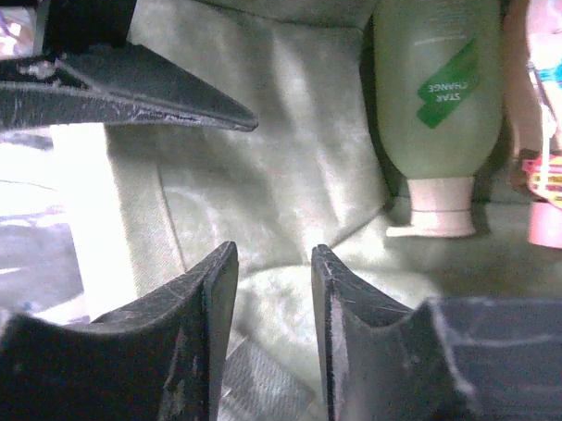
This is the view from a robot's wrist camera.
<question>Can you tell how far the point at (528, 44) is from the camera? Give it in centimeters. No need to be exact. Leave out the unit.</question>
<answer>23</answer>
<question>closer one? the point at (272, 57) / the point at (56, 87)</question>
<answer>point at (56, 87)</answer>
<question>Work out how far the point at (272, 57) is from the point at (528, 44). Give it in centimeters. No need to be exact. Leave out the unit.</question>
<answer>17</answer>
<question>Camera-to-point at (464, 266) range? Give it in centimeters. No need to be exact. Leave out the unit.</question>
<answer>26</answer>
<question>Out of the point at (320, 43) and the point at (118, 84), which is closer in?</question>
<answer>point at (118, 84)</answer>
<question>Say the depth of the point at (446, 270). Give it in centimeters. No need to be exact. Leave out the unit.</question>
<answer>26</answer>
